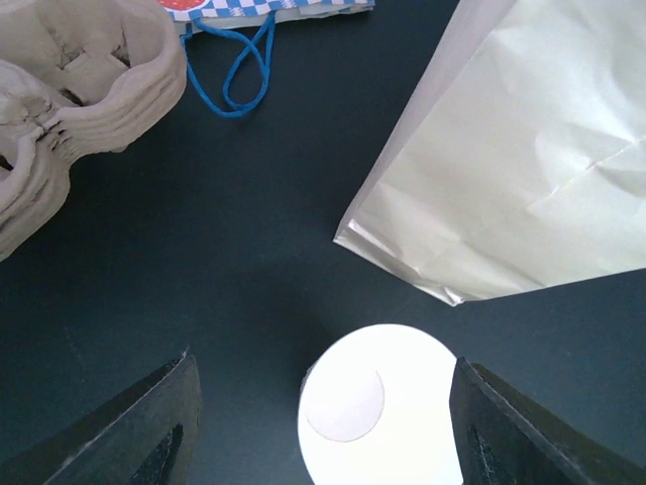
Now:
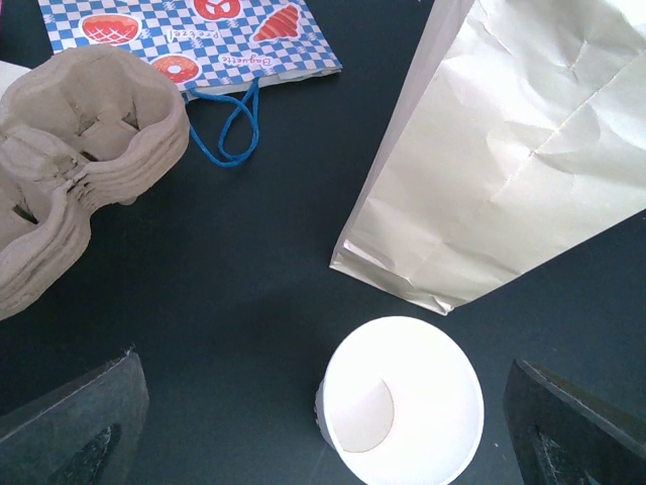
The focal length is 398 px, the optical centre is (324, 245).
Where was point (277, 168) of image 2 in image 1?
[287, 122]
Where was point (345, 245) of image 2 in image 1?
[351, 224]
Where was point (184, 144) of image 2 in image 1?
[179, 90]
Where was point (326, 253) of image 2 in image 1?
[331, 225]
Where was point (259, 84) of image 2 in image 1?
[276, 19]
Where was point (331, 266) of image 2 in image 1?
[335, 240]
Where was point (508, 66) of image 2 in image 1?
[586, 49]
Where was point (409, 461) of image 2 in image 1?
[390, 469]
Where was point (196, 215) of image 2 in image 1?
[192, 170]
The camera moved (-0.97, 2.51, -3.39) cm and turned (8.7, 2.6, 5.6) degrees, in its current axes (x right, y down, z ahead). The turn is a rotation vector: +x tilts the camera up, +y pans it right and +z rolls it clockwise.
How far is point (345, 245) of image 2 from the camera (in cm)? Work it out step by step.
In image 1: (351, 224)
Lens distortion: small
Corrected for the turn = (351, 224) rotated by (-8.7, -2.6, -5.6) degrees = (334, 283)
Parallax in y = 283 - 245 = 38 px
Pixels from centre = 283 - 245 = 38 px
Depth = (focal length * move down - pixels from centre * move ahead) / parallax = (398 * 2.51 - 38 * (-3.39)) / 38 = (998.98 - (-128.82)) / 38 = 1127.8 / 38 = 29.7 cm
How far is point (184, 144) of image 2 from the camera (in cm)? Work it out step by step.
In image 1: (179, 90)
Lens distortion: small
Corrected for the turn = (179, 90) rotated by (-8.7, -2.6, -5.6) degrees = (154, 169)
Parallax in x = 154 - 184 = -30 px
Pixels from centre = 154 - 324 = -170 px
Depth = (focal length * move right - pixels from centre * move ahead) / parallax = (398 * (-0.97) - (-170) * (-3.39)) / (-30) = (-386.06 - 576.3) / (-30) = -962.36 / (-30) = 32.1 cm
